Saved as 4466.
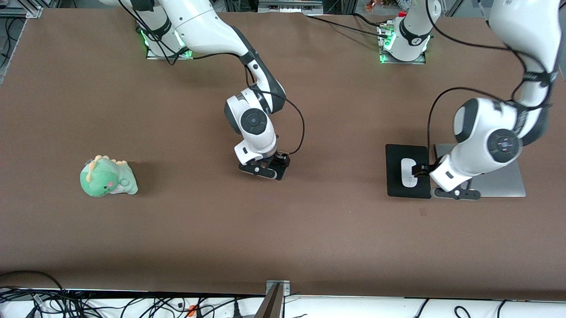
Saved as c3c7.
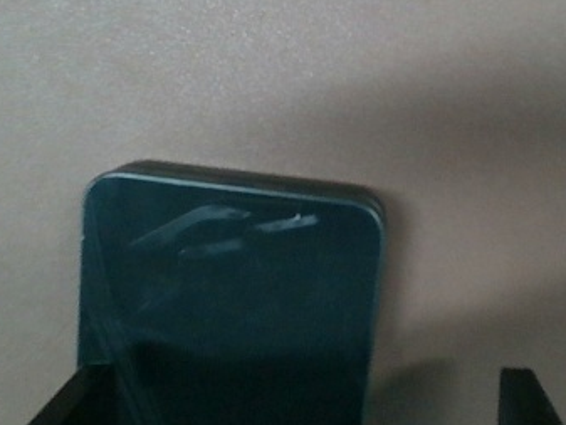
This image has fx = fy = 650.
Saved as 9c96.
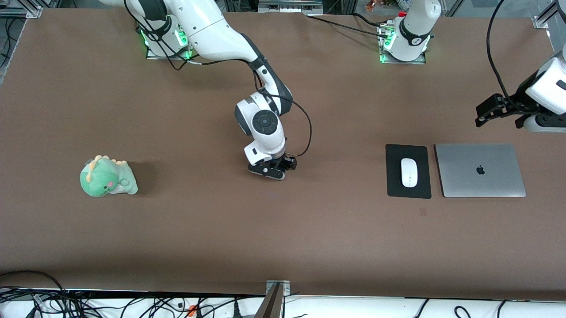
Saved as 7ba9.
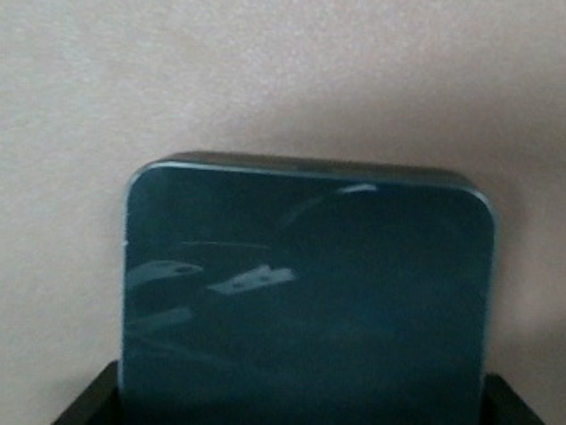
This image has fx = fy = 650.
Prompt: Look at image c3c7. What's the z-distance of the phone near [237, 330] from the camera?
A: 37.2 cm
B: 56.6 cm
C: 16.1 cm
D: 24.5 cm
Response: C

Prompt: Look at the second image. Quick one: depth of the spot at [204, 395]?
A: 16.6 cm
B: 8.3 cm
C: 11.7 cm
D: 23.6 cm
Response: A

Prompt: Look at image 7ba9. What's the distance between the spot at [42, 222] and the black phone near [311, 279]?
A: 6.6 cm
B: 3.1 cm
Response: A

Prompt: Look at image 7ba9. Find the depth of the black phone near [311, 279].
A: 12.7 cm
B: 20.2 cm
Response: A

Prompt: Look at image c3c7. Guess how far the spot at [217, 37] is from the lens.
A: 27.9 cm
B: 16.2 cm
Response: B

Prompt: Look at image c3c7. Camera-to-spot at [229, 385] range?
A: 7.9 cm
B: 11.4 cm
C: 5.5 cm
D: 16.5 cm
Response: D

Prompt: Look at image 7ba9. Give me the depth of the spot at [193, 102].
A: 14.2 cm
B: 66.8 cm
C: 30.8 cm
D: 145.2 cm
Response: A

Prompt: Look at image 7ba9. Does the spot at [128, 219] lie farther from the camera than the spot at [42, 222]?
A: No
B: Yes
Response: A

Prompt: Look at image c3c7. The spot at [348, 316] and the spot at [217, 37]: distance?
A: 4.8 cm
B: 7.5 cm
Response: B

